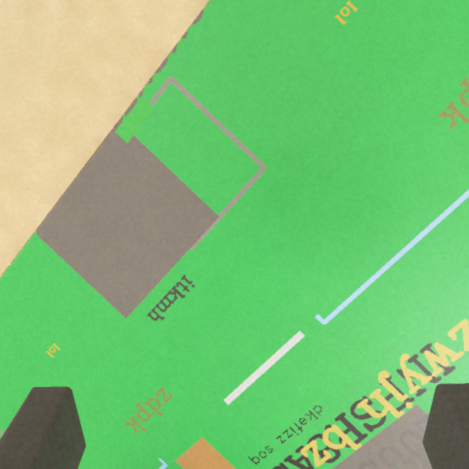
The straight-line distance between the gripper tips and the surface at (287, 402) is 0.093 m.
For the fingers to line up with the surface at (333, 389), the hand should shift 0.034 m right.
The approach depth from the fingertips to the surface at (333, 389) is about 0.063 m.
